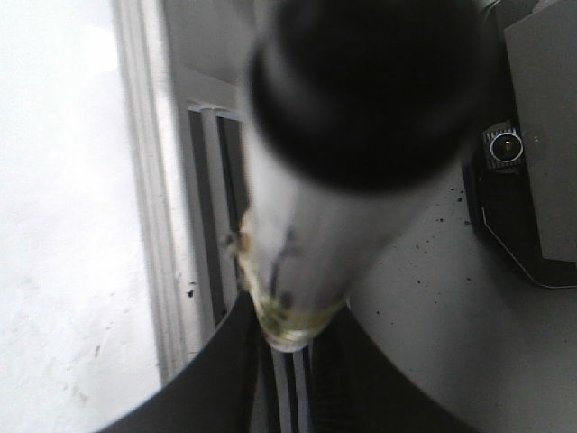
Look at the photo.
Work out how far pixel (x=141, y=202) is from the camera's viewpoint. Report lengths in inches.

7.1 inches.

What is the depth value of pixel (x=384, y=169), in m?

0.054 metres.

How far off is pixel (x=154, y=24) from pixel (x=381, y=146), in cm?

15.8 centimetres.

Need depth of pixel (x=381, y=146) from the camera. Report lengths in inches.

2.1 inches.

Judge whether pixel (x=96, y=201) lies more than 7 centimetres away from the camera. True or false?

True.

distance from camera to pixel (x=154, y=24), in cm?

18.2 centimetres.

